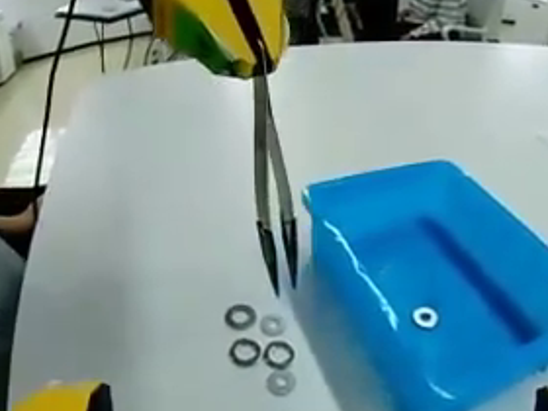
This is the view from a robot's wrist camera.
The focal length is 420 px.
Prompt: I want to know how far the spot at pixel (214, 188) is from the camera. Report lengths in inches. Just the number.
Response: 14.5

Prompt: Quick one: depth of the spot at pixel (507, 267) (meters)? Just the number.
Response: 0.239

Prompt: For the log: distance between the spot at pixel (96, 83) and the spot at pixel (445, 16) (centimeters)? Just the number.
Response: 197.5

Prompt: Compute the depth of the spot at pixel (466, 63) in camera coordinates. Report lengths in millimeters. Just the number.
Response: 696

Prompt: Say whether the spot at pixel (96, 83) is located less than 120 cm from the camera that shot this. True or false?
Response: True.

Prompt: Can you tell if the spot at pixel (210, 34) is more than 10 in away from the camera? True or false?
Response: False.

